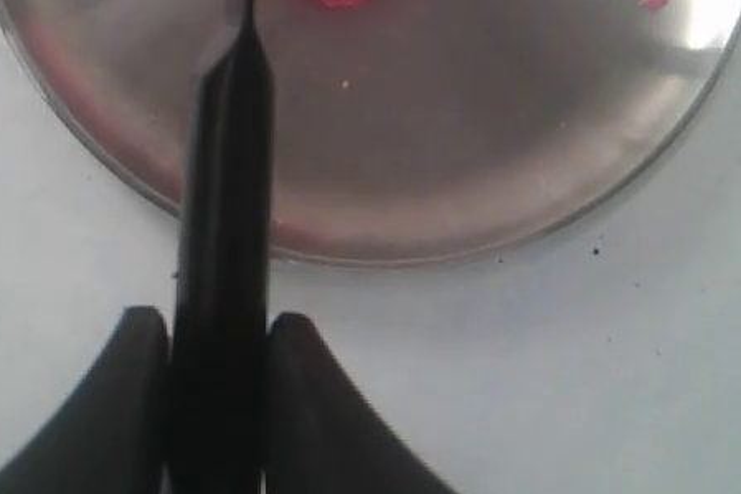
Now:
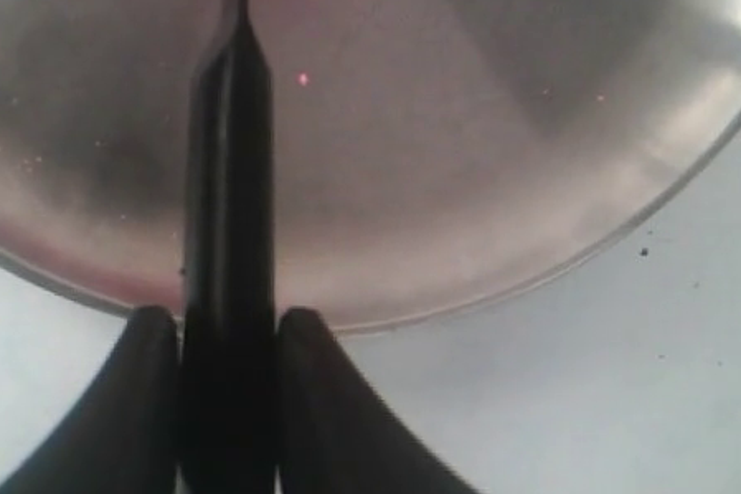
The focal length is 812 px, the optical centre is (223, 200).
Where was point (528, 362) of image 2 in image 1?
[517, 322]
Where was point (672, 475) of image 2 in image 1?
[636, 429]
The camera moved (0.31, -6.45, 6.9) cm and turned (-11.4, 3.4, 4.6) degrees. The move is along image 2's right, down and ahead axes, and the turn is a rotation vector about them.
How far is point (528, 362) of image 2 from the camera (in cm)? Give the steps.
Same point in image 1: (517, 322)
Lens distortion: small
Corrected for the turn = (517, 322) rotated by (11.4, -3.4, -4.6) degrees = (464, 137)
Disparity in y = 137 - 362 = -225 px
Pixels from centre = 137 - 200 = -63 px
Depth = (focal length × move down - pixels from centre × move ahead) / disparity = (812 × (-6.45) - (-63) × 6.9) / (-225) = (-5237.4 - (-434.7)) / (-225) = -4802.7 / (-225) = 21.3 cm
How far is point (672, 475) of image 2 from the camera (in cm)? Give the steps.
Same point in image 1: (636, 429)
Lens distortion: small
Corrected for the turn = (636, 429) rotated by (11.4, -3.4, -4.6) degrees = (575, 228)
Disparity in y = 228 - 475 = -247 px
Pixels from centre = 228 - 200 = 28 px
Depth = (focal length × move down - pixels from centre × move ahead) / disparity = (812 × (-6.45) - 28 × 6.9) / (-247) = (-5237.4 - 193.2) / (-247) = -5430.6 / (-247) = 22.0 cm
